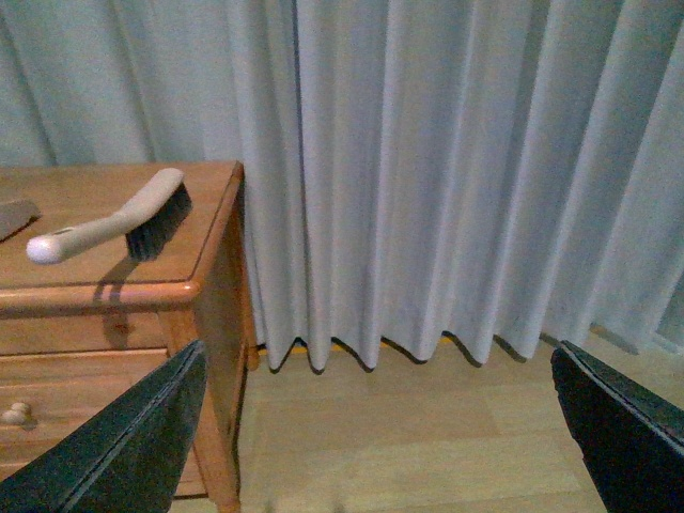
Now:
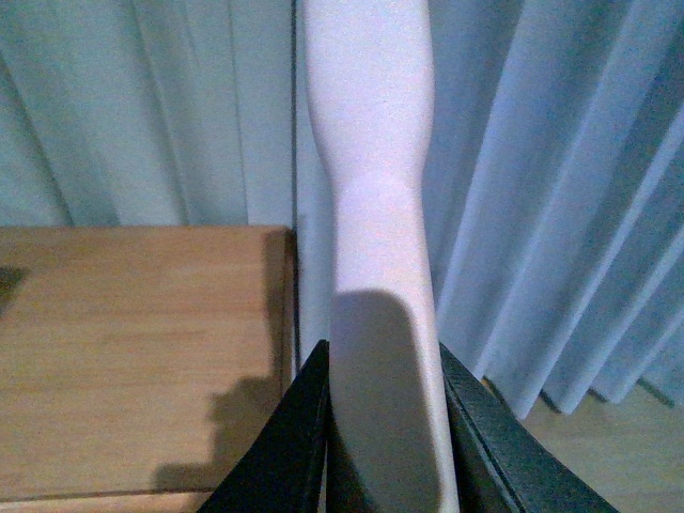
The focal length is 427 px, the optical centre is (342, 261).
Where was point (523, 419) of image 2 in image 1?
[487, 370]
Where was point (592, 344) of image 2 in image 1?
[536, 278]
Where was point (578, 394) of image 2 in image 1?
[535, 337]
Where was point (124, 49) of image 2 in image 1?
out of view
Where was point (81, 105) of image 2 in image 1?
[63, 53]
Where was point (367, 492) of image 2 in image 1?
out of view
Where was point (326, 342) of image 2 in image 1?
on the gripper
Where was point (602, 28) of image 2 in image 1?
out of view
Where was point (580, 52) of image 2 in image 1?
out of view
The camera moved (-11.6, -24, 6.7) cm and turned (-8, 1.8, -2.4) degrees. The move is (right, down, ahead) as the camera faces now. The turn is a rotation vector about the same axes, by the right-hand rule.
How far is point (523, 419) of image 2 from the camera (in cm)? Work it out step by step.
Same point in image 1: (487, 370)
Lens distortion: small
With the camera's turn undone = (487, 370) rotated by (8, -1.8, 2.4) degrees = (465, 313)
Shift in y = 313 - 419 = -106 px
Pixels from centre = 313 - 261 = 52 px
Depth = (focal length · move down - pixels from centre · move ahead) / shift = (427 · (-24) - 52 · 6.7) / (-106) = (-10248 - 348.4) / (-106) = -10596.4 / (-106) = 100.0 cm
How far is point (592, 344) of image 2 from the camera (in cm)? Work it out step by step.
Same point in image 1: (536, 278)
Lens distortion: small
With the camera's turn undone = (536, 278) rotated by (8, -1.8, 2.4) degrees = (521, 226)
Shift in y = 226 - 344 = -118 px
Pixels from centre = 226 - 261 = -35 px
Depth = (focal length · move down - pixels from centre · move ahead) / shift = (427 · (-24) - (-35) · 6.7) / (-118) = (-10248 - (-234.5)) / (-118) = -10013.5 / (-118) = 84.9 cm
